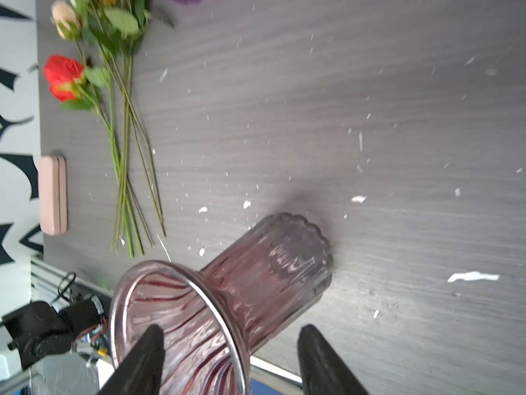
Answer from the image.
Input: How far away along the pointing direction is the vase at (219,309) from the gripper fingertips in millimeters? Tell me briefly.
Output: Roughly 27 mm.
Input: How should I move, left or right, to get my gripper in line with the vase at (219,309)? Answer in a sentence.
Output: I'd say left.
